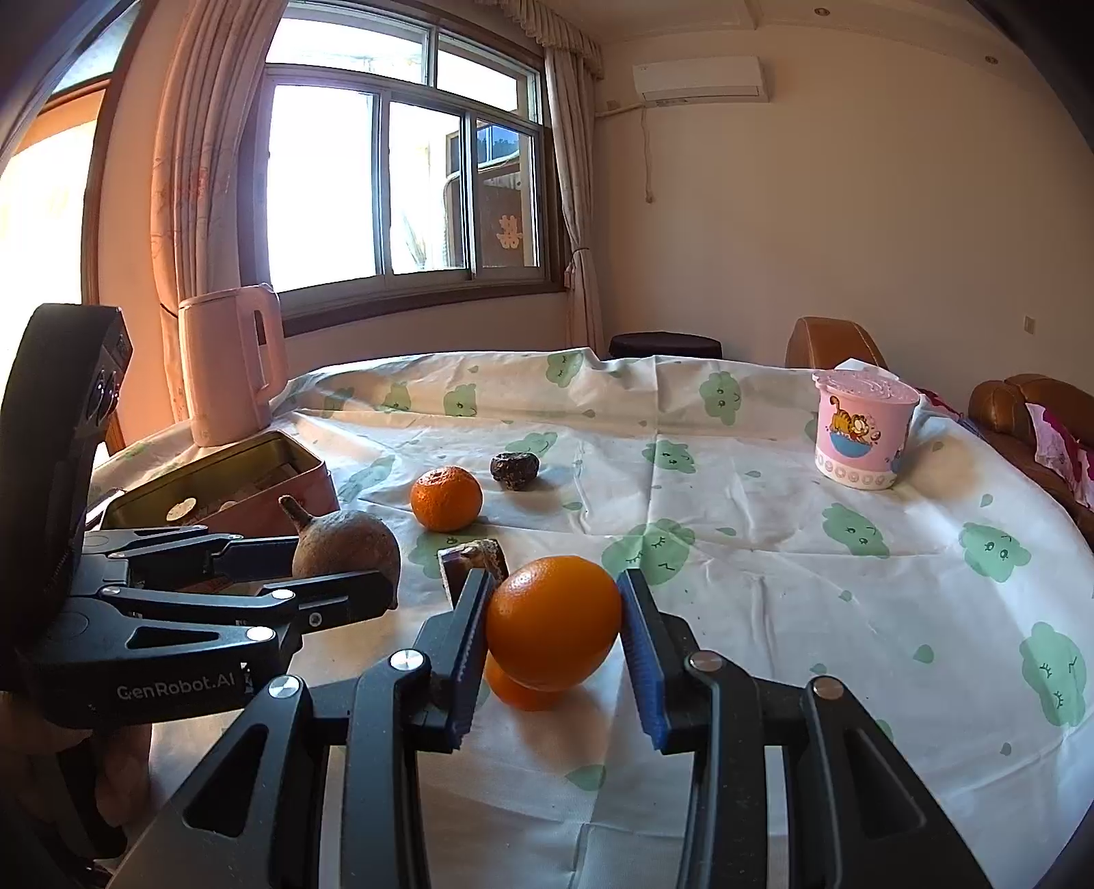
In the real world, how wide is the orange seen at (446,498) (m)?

0.046

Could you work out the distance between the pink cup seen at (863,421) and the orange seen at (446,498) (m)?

0.316

